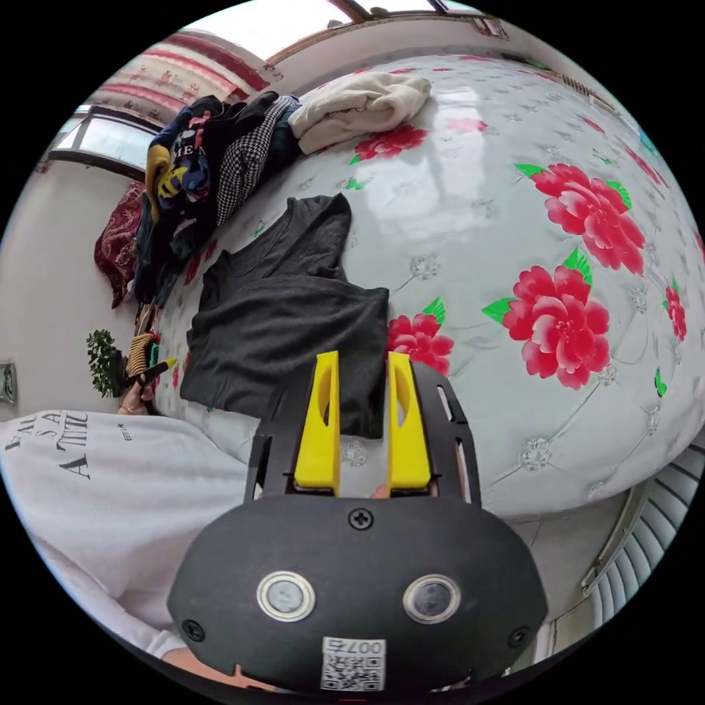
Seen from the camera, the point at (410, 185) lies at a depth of 10.3 inches.
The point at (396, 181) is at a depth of 10.8 inches.
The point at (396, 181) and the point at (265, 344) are 14.6 inches apart.
